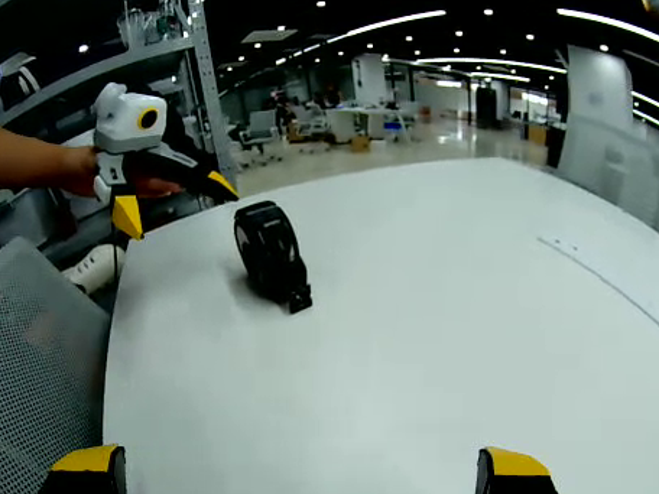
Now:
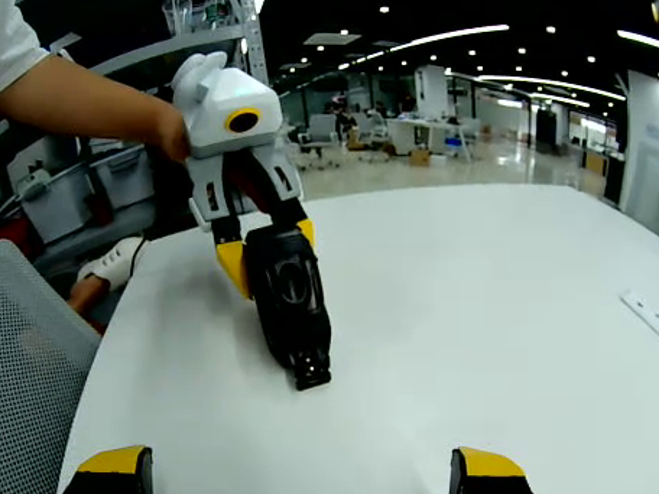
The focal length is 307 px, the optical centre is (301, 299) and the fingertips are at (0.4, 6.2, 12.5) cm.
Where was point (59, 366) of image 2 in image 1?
[81, 347]
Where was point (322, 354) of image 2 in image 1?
[303, 288]
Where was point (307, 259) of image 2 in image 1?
[285, 221]
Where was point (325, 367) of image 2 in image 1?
[307, 295]
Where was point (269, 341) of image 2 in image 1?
[261, 290]
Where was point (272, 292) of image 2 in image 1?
[264, 245]
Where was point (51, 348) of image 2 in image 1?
[71, 332]
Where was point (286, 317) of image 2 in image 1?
[274, 265]
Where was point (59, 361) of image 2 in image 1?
[80, 343]
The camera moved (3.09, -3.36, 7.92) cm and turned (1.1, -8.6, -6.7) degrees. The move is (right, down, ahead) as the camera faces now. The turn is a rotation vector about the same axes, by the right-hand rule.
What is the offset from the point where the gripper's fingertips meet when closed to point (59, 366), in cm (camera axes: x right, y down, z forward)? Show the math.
In image 1: (81, 347)
Lens distortion: too large to triangulate
Estimated depth ≈ 21.9 cm
Right of the camera ≈ -22.9 cm
Down from the camera ≈ 6.3 cm
From the fingertips = (right, down, depth) − fingertips = (-22.9, 6.3, 21.9) − (0.4, 6.2, 12.5) = (-23.3, 0.1, 9.4) cm
Between the fingers? no
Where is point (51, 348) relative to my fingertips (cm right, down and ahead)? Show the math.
In image 1: (71, 332)
Lens distortion: too large to triangulate
Estimated depth ≈ 21.7 cm
Right of the camera ≈ -23.8 cm
Down from the camera ≈ 4.7 cm
From the fingertips = (right, down, depth) − fingertips = (-23.8, 4.7, 21.7) − (0.4, 6.2, 12.5) = (-24.2, -1.5, 9.2) cm
Between the fingers? no
